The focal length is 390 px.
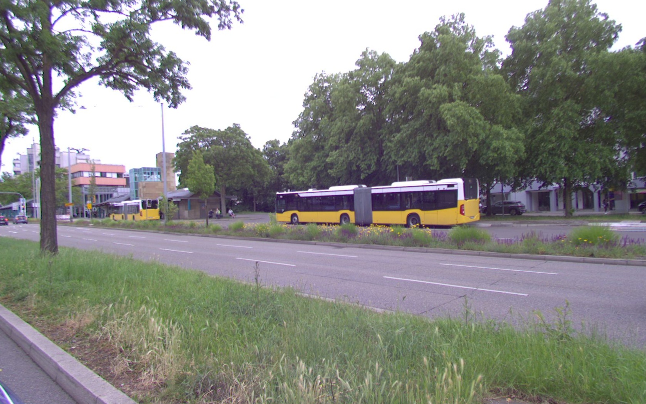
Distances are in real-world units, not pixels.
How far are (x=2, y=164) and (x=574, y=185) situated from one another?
34359 millimetres

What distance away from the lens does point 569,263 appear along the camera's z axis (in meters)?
11.3

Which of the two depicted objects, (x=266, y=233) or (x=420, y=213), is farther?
(x=420, y=213)

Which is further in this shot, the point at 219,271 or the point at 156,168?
the point at 156,168

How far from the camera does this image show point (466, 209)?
23346 mm

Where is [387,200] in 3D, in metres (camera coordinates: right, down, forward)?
(4.90, -0.10, 29.60)

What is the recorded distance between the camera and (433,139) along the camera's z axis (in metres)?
27.3

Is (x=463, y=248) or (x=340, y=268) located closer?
(x=340, y=268)

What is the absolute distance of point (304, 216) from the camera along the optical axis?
1291 inches

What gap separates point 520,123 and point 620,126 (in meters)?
5.88

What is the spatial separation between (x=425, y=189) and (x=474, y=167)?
20.3 feet

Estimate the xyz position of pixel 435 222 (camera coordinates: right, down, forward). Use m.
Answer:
(7.04, 1.23, 24.37)

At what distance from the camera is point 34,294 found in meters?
6.07

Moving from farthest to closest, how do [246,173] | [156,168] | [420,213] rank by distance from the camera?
[156,168]
[246,173]
[420,213]

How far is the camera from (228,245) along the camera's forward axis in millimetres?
19685

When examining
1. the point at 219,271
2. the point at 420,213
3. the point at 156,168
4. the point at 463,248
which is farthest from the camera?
the point at 156,168

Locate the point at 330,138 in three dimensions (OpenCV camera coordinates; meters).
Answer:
(0.63, -5.18, 32.82)

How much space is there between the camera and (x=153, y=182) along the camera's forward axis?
68.3 meters

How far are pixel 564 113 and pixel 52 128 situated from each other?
1091 inches

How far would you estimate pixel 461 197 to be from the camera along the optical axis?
76.0 ft

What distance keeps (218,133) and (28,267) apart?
42.1m

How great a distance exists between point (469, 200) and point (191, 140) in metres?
39.8

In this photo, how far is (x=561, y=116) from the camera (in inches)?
1001
